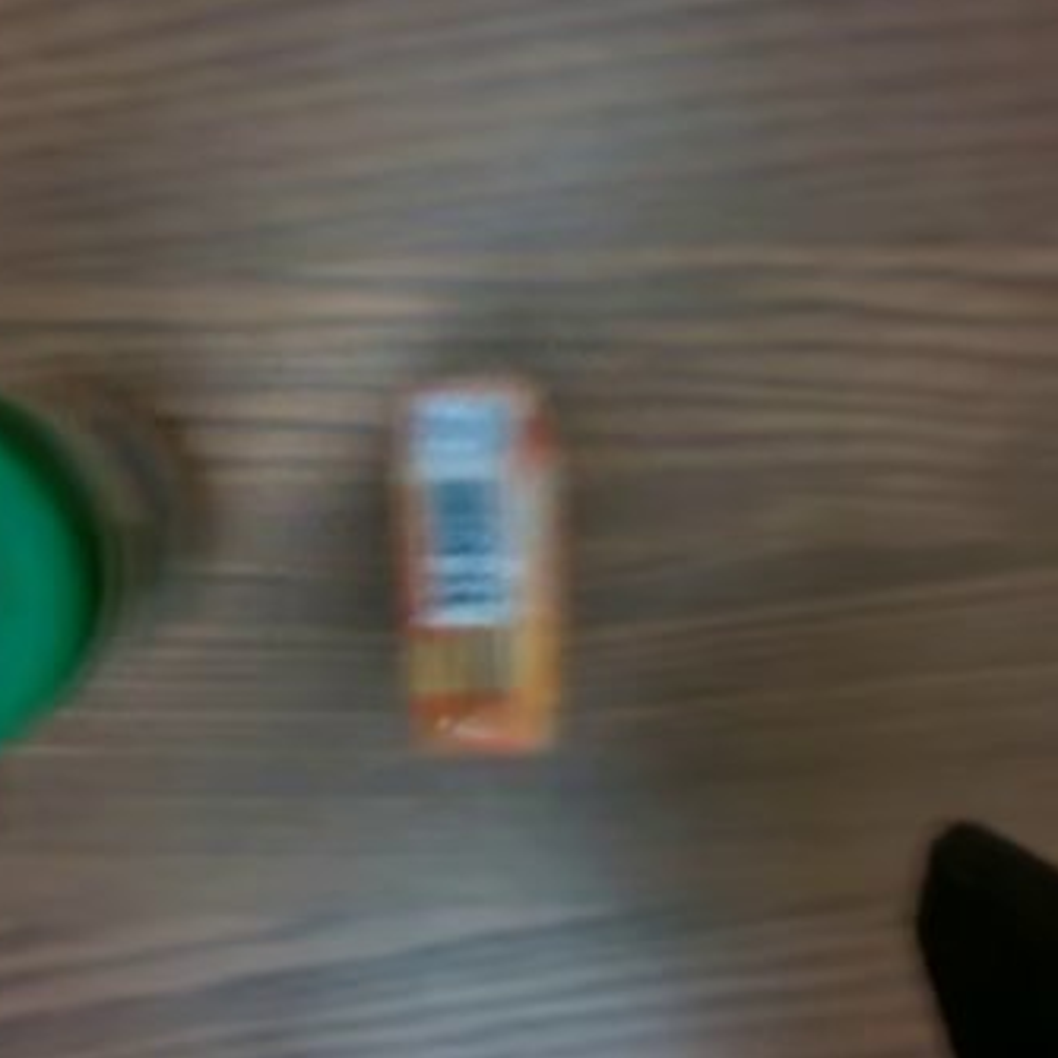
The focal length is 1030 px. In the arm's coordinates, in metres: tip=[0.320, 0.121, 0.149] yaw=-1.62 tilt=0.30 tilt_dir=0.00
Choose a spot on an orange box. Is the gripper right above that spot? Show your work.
Orange box: at (476, 470)
Spot straight below the gripper: (461, 605)
Gap right in the image ≈ 0.003 m
Gap up in the image ≈ 0.026 m
Image right, in the arm's axes = (cos(yaw), sin(yaw)) = (cos(-1.62), sin(-1.62)) = (-0.049, -0.999)
Image up, in the arm's axes = (-sin(yaw), cos(yaw)) = (0.999, -0.049)
Move = gap right × image right + gap up × image up = 0.003 × (-0.049, -0.999) + 0.026 × (0.999, -0.049) = (0.026, -0.004) m
New position = tip + move = (0.320, 0.121) + (0.026, -0.004) = (0.346, 0.117) m
Length of the move = √(0.026² + (-0.004)²) = 0.026 m
Lined up (within 0.02 m)? 0.026 ≥ 0.02, so no
